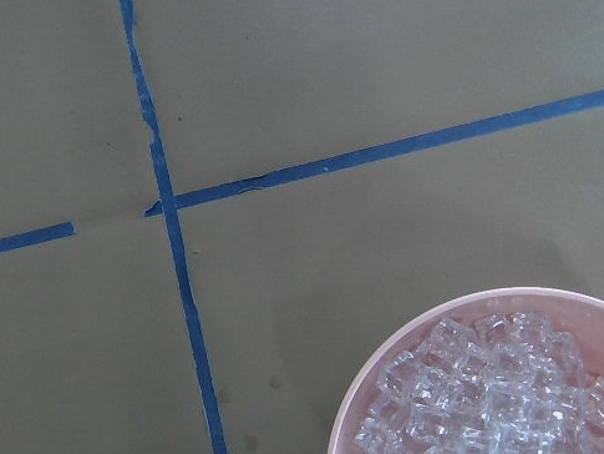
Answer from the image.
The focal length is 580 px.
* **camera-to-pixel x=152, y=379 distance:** 0.404 meters
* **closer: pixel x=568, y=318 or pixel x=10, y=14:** pixel x=568, y=318
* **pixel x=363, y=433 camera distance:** 0.354 meters
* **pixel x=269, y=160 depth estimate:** 0.404 meters
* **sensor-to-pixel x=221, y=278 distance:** 0.404 meters
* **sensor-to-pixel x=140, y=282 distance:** 0.406 meters
